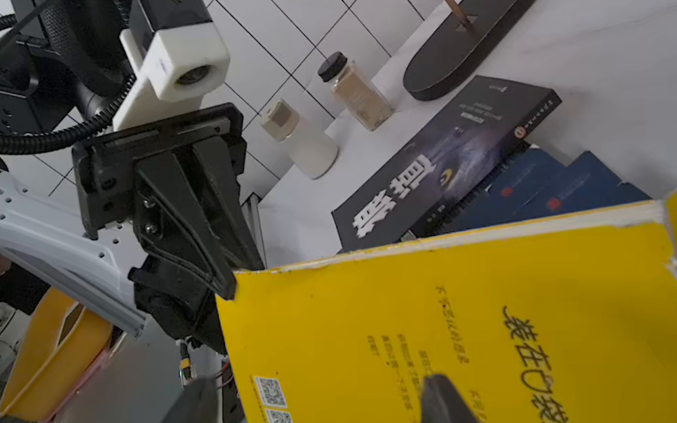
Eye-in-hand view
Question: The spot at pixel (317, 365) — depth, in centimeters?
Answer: around 22.0 cm

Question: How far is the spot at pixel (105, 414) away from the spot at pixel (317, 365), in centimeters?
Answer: around 67.8 cm

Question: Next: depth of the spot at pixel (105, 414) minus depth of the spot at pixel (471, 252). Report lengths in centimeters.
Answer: around 59.0 cm

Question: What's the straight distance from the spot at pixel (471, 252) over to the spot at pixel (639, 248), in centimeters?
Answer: around 4.8 cm

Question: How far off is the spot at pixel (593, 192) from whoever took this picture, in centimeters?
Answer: around 28.9 cm

